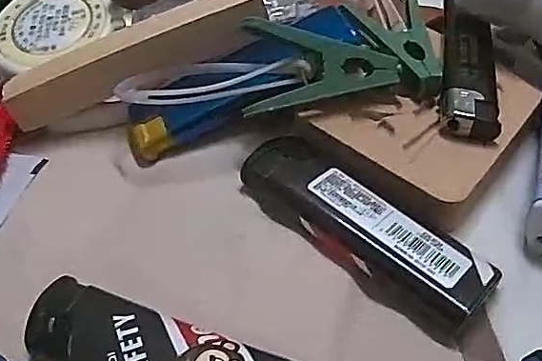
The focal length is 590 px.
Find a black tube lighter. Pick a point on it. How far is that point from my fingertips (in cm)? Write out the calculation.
Where the fingertips would meet: at (273, 348), depth: about 12.9 cm
Black tube lighter: at (412, 267), depth: about 14.9 cm
Ahead = object depth - fingertip depth = 14.9 - 12.9 = 2.0 cm
Right of the fingertips: about 3.7 cm
Down from the fingertips: about -1.5 cm
Straight-line distance = sqrt(ahead^2 + right^2 + down^2) = sqrt(2.0^2 + 3.7^2 + (-1.5)^2) = 4.5 cm
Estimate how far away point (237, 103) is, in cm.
18.8
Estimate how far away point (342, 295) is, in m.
0.15
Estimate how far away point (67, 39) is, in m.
0.20
